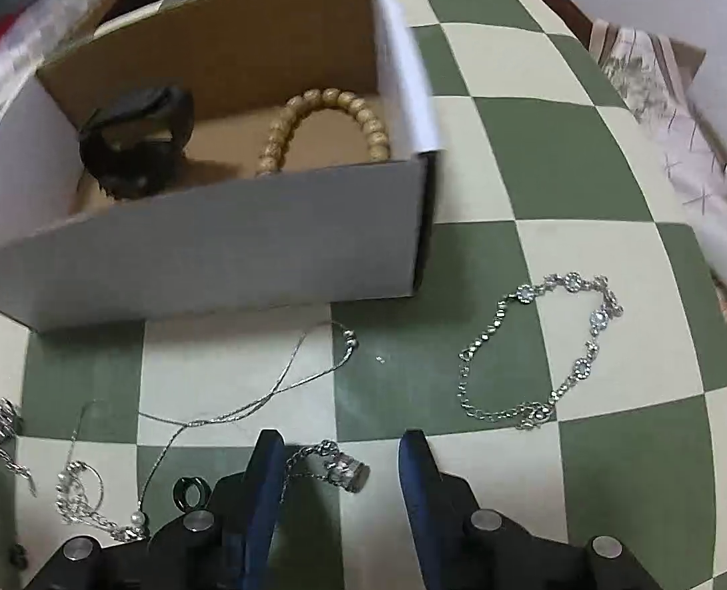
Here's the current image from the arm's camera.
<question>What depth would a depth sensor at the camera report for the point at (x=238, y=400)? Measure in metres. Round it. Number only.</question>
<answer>0.14</answer>
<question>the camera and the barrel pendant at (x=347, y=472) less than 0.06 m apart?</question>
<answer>no</answer>
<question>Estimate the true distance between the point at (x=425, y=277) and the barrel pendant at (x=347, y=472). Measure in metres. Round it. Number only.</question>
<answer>0.07</answer>
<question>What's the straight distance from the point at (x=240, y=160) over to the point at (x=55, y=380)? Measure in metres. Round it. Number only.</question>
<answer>0.13</answer>
